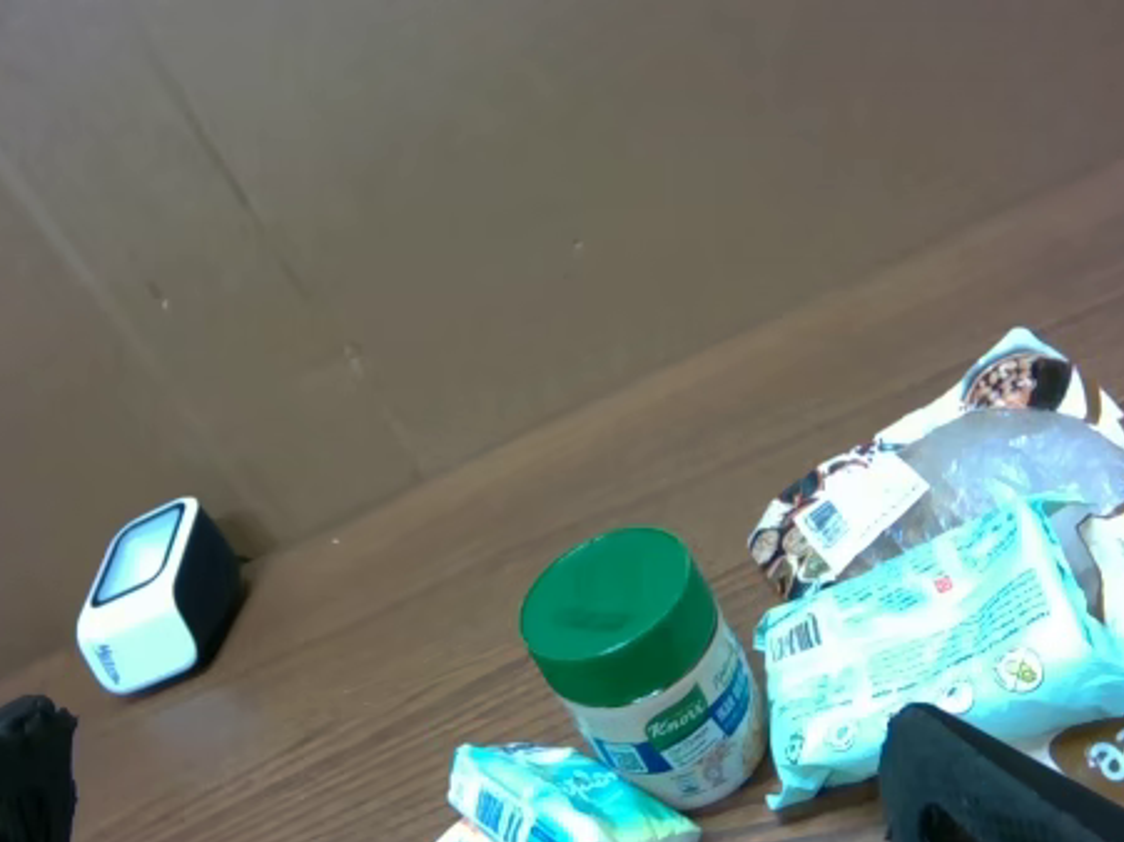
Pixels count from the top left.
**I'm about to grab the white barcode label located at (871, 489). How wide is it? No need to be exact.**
The white barcode label located at (871, 489): about 5 cm.

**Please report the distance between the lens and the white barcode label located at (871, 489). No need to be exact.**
Maybe 33 cm.

